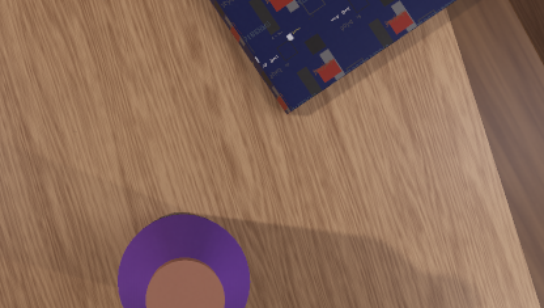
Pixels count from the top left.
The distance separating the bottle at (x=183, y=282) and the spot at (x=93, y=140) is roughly 21 centimetres.
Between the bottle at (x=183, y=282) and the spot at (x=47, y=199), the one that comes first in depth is the bottle at (x=183, y=282).
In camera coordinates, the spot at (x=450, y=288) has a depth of 44 centimetres.
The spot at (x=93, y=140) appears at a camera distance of 41 centimetres.
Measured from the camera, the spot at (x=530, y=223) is 45 centimetres away.
